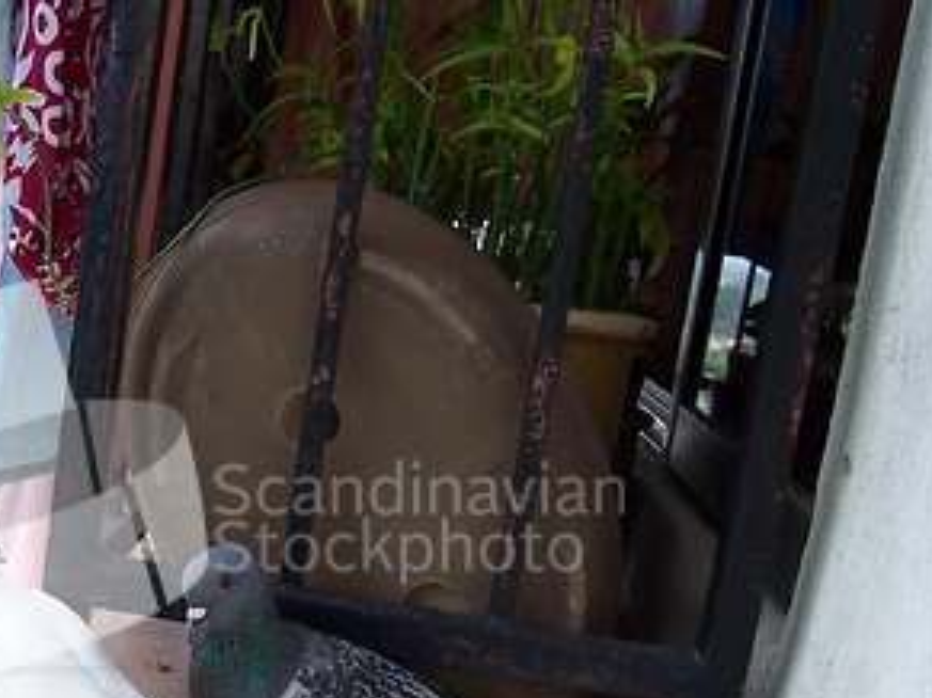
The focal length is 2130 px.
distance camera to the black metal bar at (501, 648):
147 cm
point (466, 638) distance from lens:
148 cm
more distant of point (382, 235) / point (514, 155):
point (514, 155)
